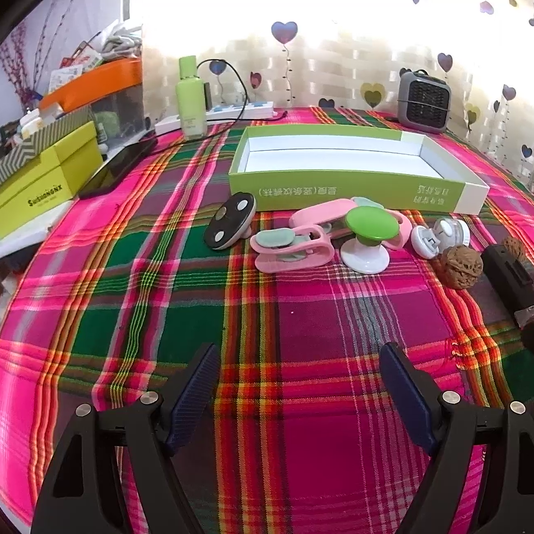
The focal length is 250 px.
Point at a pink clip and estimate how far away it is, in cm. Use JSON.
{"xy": [319, 249], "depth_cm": 15.4}
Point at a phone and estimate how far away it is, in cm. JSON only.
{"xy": [107, 178], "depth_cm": 25.4}
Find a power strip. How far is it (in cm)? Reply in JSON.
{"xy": [255, 110], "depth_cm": 40.7}
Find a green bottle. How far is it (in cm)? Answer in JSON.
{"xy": [191, 88], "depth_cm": 28.6}
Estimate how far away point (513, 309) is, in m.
0.128
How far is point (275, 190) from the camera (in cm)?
18.1
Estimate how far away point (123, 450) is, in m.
0.081
